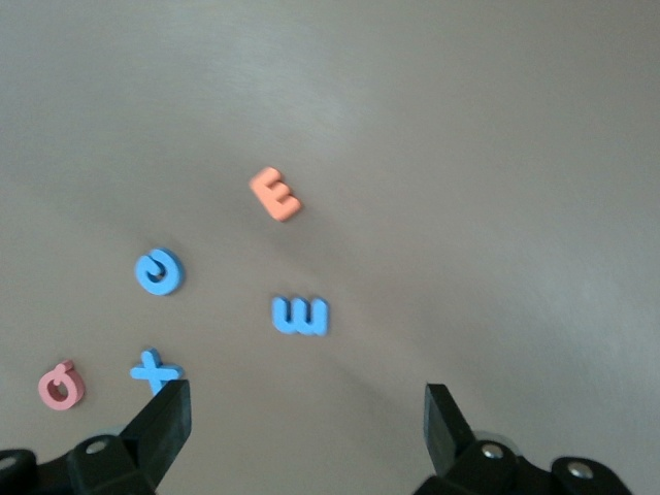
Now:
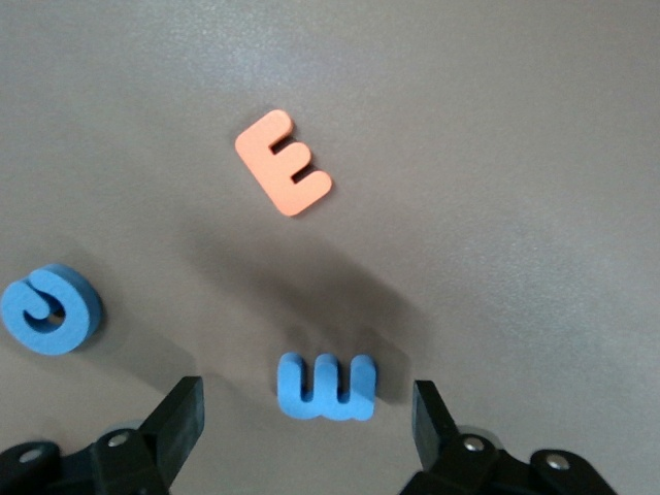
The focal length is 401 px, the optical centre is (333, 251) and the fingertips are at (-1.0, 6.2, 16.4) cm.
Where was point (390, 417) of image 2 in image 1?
[337, 334]
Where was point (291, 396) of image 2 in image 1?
[280, 319]
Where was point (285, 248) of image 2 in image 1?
[274, 236]
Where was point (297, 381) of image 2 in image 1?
[284, 311]
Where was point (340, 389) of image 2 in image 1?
[308, 317]
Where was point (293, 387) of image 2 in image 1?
[281, 314]
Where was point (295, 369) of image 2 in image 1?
[283, 305]
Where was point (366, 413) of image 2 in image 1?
[323, 331]
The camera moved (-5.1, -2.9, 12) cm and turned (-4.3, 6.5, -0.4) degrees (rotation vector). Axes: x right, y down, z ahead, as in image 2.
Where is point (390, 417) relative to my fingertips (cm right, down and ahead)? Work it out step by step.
Match in image 1: (337, 334)
Lens distortion: small
With the camera's turn undone = (337, 334) rotated by (4.3, -6.5, 0.4) degrees = (291, 303)
Parallax in y = 303 − 417 = -114 px
Pixels from centre = 303 − 251 = 52 px
Depth = (focal length × move down − pixels from centre × move ahead) / parallax = (401 × (-2.9) − 52 × 12) / (-114) = (-1162.9 − 624) / (-114) = -1786.9 / (-114) = 15.7 cm
Right of the camera = (x − centre x) × depth / focal length = (390 − 333) × 15.7 / 401 = 2.2 cm
Down from the camera = (y − centre y) × depth / focal length = (417 − 251) × 15.7 / 401 = 6.5 cm
Offset = (right, down, depth) − fingertips = (2.2, 6.5, 15.7) − (-1.0, 6.2, 16.4) = (3.2, 0.3, -0.7) cm
Would closing now pinch that exact spot? maybe
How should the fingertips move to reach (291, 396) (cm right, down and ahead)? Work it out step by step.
Match in image 1: (280, 319)
Lens distortion: small
With the camera's turn undone = (280, 319) rotated by (4.3, -6.5, 0.4) degrees = (233, 289)
Parallax in y = 289 − 396 = -107 px
Pixels from centre = 289 − 251 = 38 px
Depth = (focal length × move down − pixels from centre × move ahead) / parallax = (401 × (-2.9) − 38 × 12) / (-107) = (-1162.9 − 456) / (-107) = -1618.9 / (-107) = 15.1 cm
Right of the camera = (x − centre x) × depth / focal length = (291 − 333) × 15.1 / 401 = -1.6 cm
Down from the camera = (y − centre y) × depth / focal length = (396 − 251) × 15.1 / 401 = 5.5 cm
Offset = (right, down, depth) − fingertips = (-1.6, 5.5, 15.1) − (-1.0, 6.2, 16.4) = (-0.6, -0.7, -1.3) cm
Would closing now pinch that exact spot? yes
